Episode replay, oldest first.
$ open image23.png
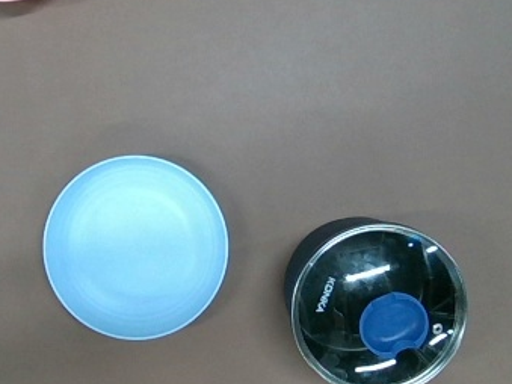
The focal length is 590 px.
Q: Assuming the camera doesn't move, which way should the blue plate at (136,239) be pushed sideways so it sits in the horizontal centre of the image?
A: right
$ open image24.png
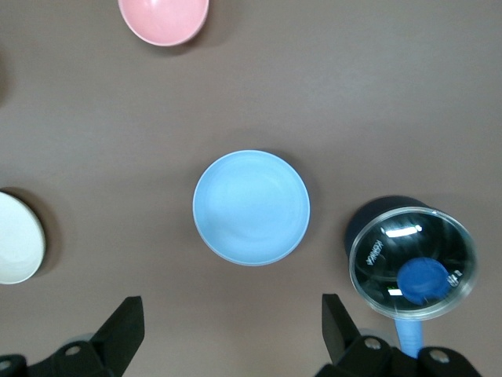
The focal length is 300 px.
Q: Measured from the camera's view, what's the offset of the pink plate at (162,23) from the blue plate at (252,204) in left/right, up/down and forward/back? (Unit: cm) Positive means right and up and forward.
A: [-14.3, 29.3, -5.2]
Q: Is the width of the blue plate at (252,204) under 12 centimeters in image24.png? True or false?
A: False
